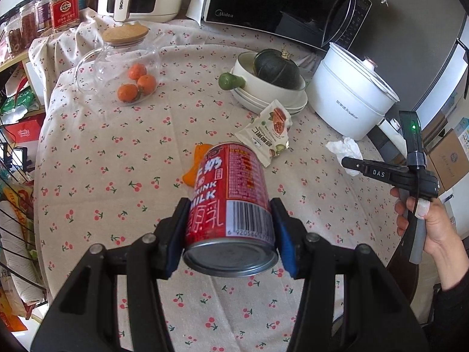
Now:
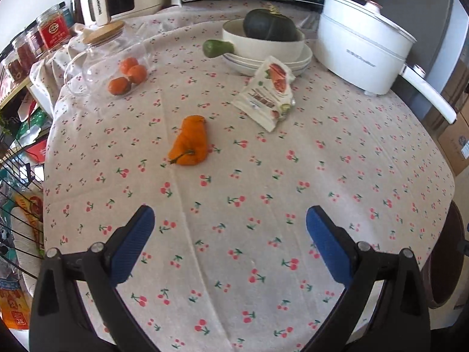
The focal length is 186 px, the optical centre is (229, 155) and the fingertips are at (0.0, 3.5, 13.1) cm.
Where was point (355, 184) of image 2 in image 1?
[327, 216]
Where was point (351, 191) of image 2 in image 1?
[324, 221]
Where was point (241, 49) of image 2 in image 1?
[251, 88]
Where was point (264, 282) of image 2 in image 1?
[259, 286]
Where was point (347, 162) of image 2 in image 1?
[322, 198]
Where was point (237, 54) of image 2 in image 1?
[246, 91]
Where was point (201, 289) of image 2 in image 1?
[211, 292]
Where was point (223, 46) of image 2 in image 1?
[237, 80]
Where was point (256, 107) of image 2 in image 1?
[257, 144]
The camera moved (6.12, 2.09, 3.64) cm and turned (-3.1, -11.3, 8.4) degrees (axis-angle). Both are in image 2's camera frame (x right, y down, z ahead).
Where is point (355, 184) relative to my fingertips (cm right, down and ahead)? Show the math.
In image 1: (327, 216)
Lens distortion: noticeable, but triangulation still works here
With the camera's turn undone = (327, 216) rotated by (3.1, 11.3, -8.4) degrees = (387, 193)
Disparity in x = 387 - 355 = 32 px
Pixels from centre = 387 - 229 = 158 px
Depth = (focal length * move right - pixels from centre * move ahead) / disparity = (186 * 6.12 - 158 * 3.64) / 32 = (1138.32 - 575.12) / 32 = 563.2 / 32 = 17.6 cm
Right of the camera ~ 14.5 cm
Down from the camera ~ 3.4 cm
From the fingertips = (right, down, depth) - fingertips = (14.5, 3.4, 17.6) - (0.0, 3.5, 13.1) = (14.5, -0.1, 4.5) cm
Between the fingers? no
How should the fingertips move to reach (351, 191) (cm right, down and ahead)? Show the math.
In image 1: (324, 221)
Lens distortion: noticeable, but triangulation still works here
With the camera's turn undone = (324, 221) rotated by (3.1, 11.3, -8.4) degrees = (383, 199)
Disparity in x = 383 - 351 = 32 px
Pixels from centre = 383 - 229 = 154 px
Depth = (focal length * move right - pixels from centre * move ahead) / disparity = (186 * 6.12 - 154 * 3.64) / 32 = (1138.32 - 560.56) / 32 = 577.76 / 32 = 18.1 cm
Right of the camera ~ 14.3 cm
Down from the camera ~ 4.2 cm
From the fingertips = (right, down, depth) - fingertips = (14.3, 4.2, 18.1) - (0.0, 3.5, 13.1) = (14.3, 0.7, 5.0) cm
Between the fingers? no
